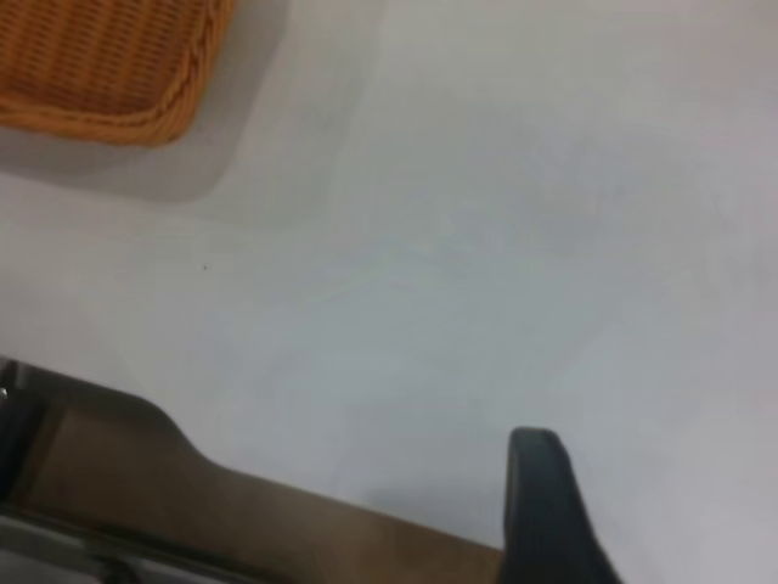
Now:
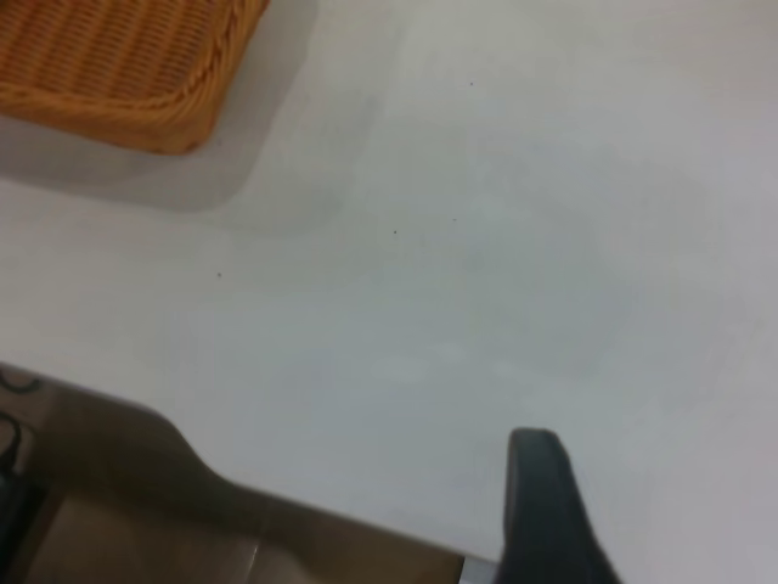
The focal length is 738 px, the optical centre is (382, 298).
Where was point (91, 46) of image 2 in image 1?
[67, 27]
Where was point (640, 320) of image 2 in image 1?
[605, 312]
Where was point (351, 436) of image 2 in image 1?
[331, 423]
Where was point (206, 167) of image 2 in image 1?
[187, 154]
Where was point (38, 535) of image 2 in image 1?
[43, 445]
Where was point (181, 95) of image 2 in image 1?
[160, 111]
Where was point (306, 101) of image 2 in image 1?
[287, 83]
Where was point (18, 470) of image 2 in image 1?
[20, 384]
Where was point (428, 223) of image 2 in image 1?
[407, 214]
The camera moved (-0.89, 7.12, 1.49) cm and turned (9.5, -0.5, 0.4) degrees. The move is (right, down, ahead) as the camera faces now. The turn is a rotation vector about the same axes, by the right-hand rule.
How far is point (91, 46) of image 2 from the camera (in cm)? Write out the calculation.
Match in image 1: (67, 27)
Lens distortion: small
Corrected for the turn = (67, 27) rotated by (-9.5, 0.5, -0.4) degrees = (87, 162)
Disparity in y = 162 - 46 = 116 px
Pixels from centre = 162 - 298 = -136 px
Depth = (focal length * move down - pixels from centre * move ahead) / disparity = (738 * 7.12 - (-136) * 1.49) / 116 = (5254.56 - (-202.64)) / 116 = 5457.2 / 116 = 47.0 cm
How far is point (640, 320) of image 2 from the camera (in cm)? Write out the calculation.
Match in image 1: (605, 312)
Lens distortion: small
Corrected for the turn = (605, 312) rotated by (-9.5, 0.5, -0.4) degrees = (616, 435)
Disparity in y = 435 - 320 = 115 px
Pixels from centre = 435 - 298 = 137 px
Depth = (focal length * move down - pixels from centre * move ahead) / disparity = (738 * 7.12 - 137 * 1.49) / 115 = (5254.56 - 204.13) / 115 = 5050.43 / 115 = 43.9 cm
